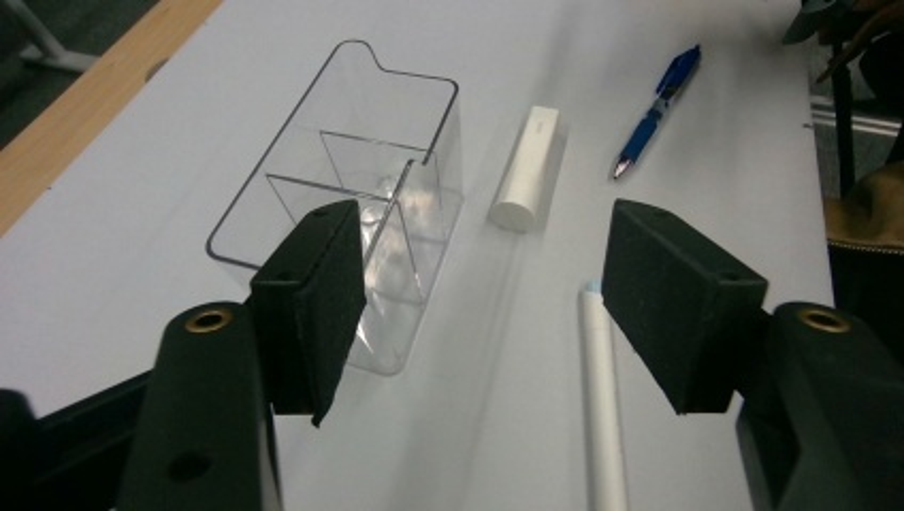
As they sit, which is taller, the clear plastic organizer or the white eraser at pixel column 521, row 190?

the clear plastic organizer

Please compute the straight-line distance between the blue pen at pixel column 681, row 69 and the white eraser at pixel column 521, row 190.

17.3 centimetres

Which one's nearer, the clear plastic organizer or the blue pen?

the clear plastic organizer

